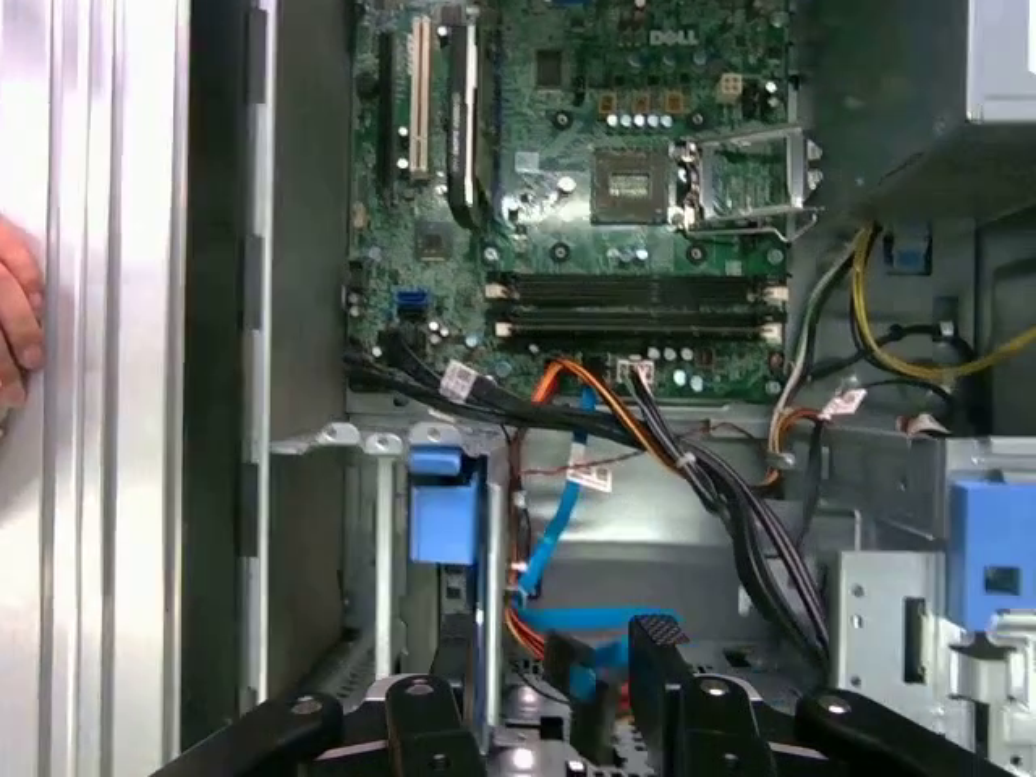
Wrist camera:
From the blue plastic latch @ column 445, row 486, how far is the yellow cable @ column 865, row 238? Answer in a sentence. The actual distance between the blue plastic latch @ column 445, row 486 and the yellow cable @ column 865, row 238 is close to 26.4 cm.
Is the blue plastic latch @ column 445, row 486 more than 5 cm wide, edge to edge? No.
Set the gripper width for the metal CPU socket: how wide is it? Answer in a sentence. The metal CPU socket has a width of 4.1 cm.
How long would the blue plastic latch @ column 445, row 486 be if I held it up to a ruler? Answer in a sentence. The estimated length of the blue plastic latch @ column 445, row 486 is 4.0 cm.
